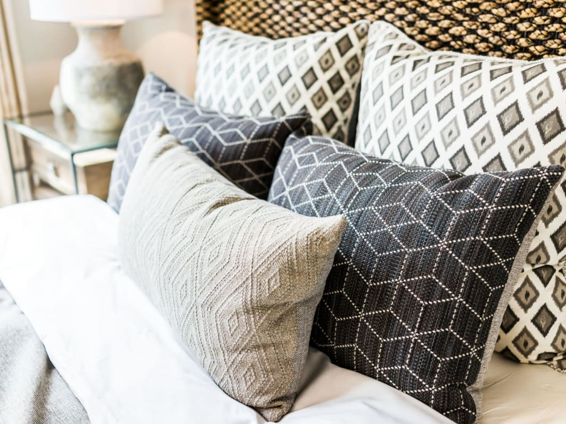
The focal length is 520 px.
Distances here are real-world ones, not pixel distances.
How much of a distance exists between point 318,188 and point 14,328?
58cm

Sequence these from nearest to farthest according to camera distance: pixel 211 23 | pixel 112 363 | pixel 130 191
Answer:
1. pixel 112 363
2. pixel 130 191
3. pixel 211 23

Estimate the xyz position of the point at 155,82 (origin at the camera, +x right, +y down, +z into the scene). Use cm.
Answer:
(-34, -35, 140)

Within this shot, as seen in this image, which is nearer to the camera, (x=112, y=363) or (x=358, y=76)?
(x=112, y=363)

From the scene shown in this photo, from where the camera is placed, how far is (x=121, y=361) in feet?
2.57

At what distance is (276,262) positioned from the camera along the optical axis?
69 centimetres

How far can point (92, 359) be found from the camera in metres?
0.79

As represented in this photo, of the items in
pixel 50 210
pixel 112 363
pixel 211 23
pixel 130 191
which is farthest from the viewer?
pixel 211 23

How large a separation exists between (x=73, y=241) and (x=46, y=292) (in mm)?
169

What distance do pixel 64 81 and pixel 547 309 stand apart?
1.59 m

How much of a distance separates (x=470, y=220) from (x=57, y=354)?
0.66 metres

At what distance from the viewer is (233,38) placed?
146 cm

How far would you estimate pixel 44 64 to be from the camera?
2009mm

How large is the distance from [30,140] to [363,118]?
1.35 meters

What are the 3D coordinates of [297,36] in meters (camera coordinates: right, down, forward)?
(0.04, -0.49, 1.45)

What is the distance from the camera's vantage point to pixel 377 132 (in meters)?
1.04

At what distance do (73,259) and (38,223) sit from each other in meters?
0.20

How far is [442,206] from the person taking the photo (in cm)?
74

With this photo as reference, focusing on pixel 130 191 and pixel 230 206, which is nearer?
pixel 230 206

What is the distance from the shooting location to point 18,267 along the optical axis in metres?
1.04

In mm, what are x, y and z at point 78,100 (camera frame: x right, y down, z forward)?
(-683, -372, 1734)

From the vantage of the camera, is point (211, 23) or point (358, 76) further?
point (211, 23)

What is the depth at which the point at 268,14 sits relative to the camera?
1602 millimetres
